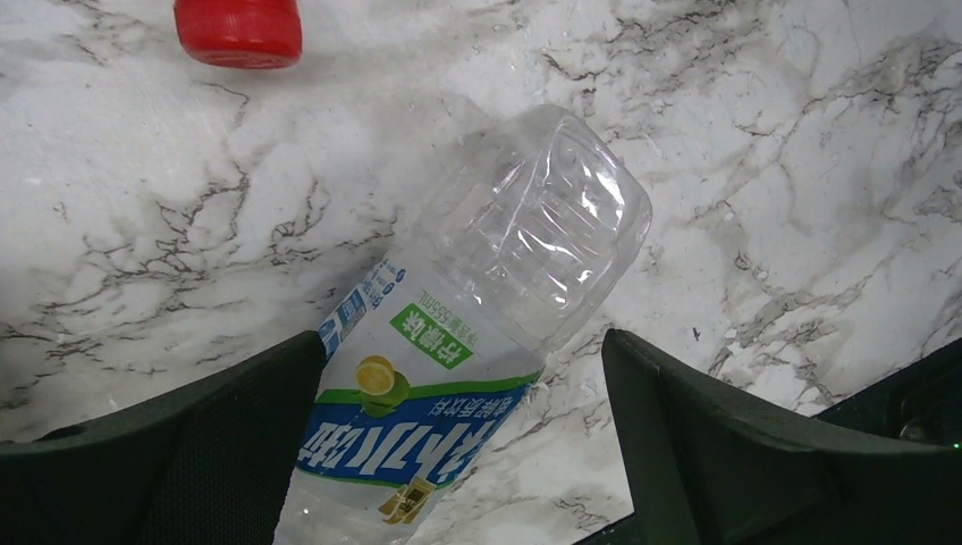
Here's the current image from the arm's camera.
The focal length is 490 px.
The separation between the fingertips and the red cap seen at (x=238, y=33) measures 0.103 meters.
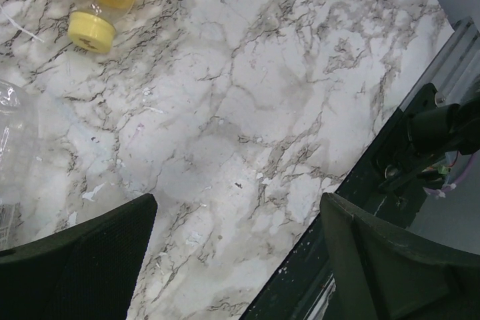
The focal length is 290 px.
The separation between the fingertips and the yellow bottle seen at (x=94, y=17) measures 0.176 meters.
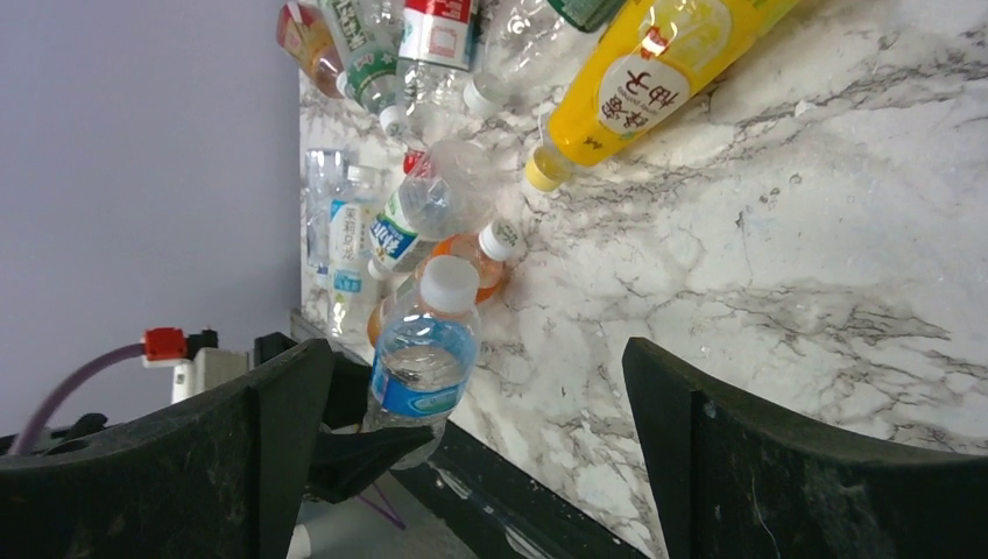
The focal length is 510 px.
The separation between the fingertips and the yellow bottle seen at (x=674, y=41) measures 0.199 meters.
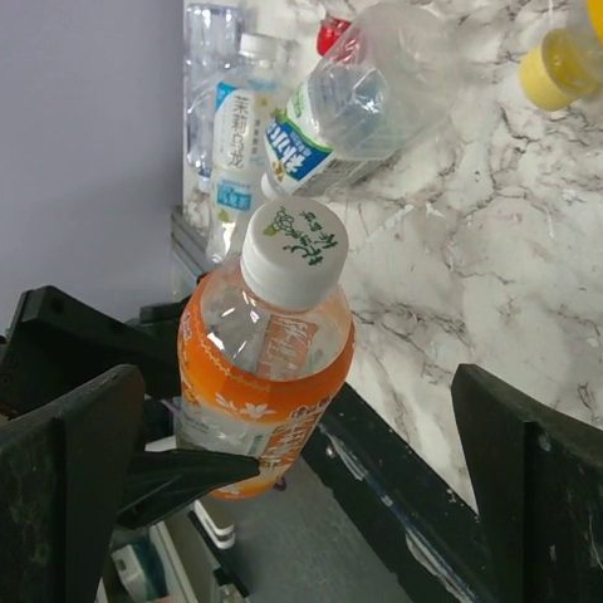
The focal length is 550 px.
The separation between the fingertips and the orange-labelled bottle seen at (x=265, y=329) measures 0.026 meters.
